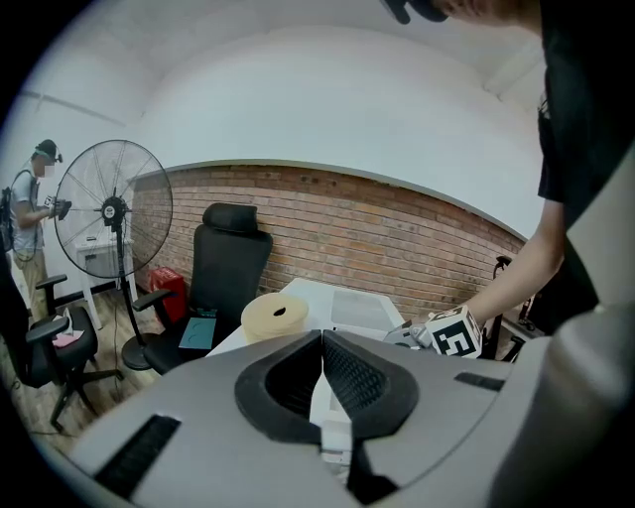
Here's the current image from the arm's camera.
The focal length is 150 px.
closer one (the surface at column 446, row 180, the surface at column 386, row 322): surface at column 386, row 322
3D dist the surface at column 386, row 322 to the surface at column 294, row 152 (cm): 90.4
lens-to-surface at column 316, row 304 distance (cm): 66.2
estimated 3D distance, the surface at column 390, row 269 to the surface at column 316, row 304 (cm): 53.2
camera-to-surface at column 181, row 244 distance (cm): 101.0
